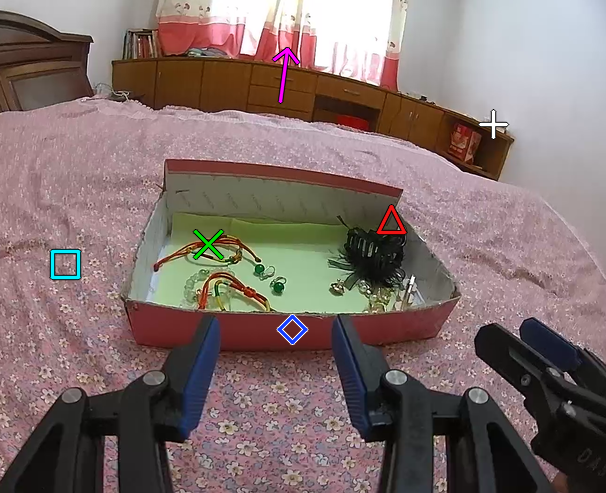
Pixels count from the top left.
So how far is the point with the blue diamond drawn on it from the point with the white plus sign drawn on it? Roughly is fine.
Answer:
The point with the blue diamond drawn on it and the point with the white plus sign drawn on it sit about 2367 mm from each other.
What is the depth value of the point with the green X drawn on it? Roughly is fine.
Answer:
The depth of the point with the green X drawn on it is 288 mm.
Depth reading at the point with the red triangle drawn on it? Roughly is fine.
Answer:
Seen from the camera, the point with the red triangle drawn on it lies at a depth of 351 mm.
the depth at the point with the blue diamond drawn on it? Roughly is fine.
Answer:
The point with the blue diamond drawn on it is at a depth of 185 mm.
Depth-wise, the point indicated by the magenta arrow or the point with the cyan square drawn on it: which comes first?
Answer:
Between the point indicated by the magenta arrow and the point with the cyan square drawn on it, the lens is nearest to the point with the cyan square drawn on it.
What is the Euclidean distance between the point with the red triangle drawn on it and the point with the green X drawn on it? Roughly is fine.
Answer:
From the point with the red triangle drawn on it to the point with the green X drawn on it it is 223 mm.
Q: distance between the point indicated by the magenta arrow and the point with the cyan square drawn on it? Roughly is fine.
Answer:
The point indicated by the magenta arrow and the point with the cyan square drawn on it are 2467 mm apart.
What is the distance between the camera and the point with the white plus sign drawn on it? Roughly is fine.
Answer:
The image puts the point with the white plus sign drawn on it at a depth of 1720 mm.
